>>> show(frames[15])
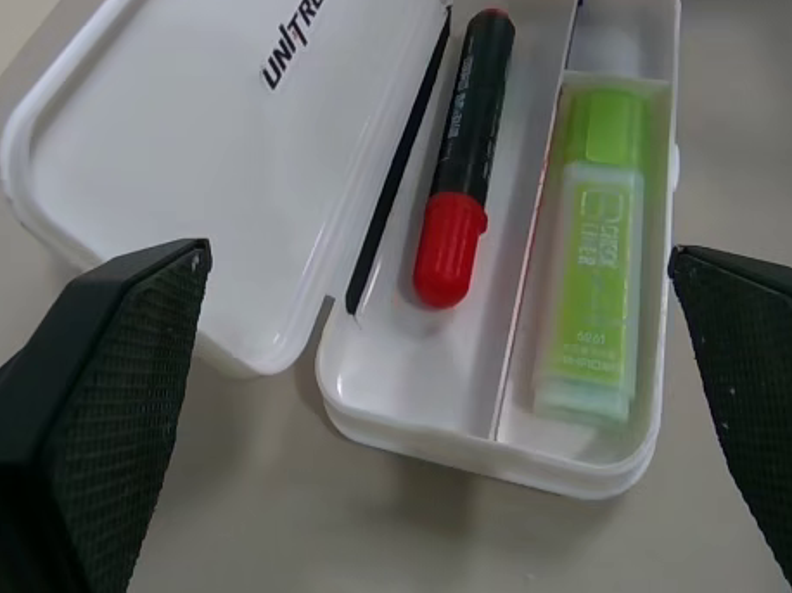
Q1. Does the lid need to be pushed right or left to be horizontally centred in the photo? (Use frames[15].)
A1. right

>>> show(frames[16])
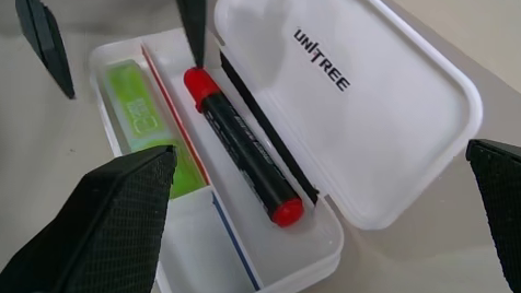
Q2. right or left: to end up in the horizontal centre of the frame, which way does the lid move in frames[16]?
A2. left

